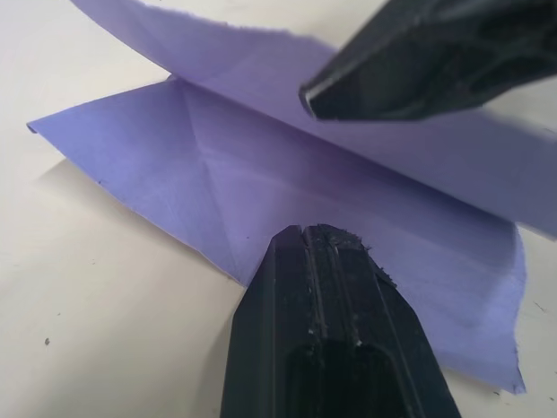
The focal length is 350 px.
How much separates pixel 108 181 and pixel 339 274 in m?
0.066

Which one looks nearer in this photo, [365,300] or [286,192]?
[365,300]

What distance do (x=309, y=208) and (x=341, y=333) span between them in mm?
60

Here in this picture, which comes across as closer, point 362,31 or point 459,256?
point 362,31

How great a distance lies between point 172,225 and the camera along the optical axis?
3.72 inches

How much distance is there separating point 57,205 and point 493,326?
0.128 m

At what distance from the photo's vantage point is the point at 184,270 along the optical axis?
97 millimetres

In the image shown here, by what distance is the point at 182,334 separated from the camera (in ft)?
0.281

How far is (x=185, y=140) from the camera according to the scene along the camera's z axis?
0.115 meters

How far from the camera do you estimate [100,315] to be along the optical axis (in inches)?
3.42

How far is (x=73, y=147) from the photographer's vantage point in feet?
0.307

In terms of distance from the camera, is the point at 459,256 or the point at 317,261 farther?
the point at 459,256

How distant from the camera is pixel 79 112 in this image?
0.101m

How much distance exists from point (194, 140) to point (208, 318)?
59 millimetres

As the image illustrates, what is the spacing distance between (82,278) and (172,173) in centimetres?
3.7

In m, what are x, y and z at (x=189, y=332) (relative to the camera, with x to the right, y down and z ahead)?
(-0.022, 0.030, 0.086)

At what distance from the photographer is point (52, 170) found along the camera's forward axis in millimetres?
112

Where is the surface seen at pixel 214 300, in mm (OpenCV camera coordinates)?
(-17, 24, 93)

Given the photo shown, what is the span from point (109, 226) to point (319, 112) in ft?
0.232

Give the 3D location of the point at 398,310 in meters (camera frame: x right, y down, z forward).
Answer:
(0.022, 0.018, 0.064)

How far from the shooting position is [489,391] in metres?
0.083
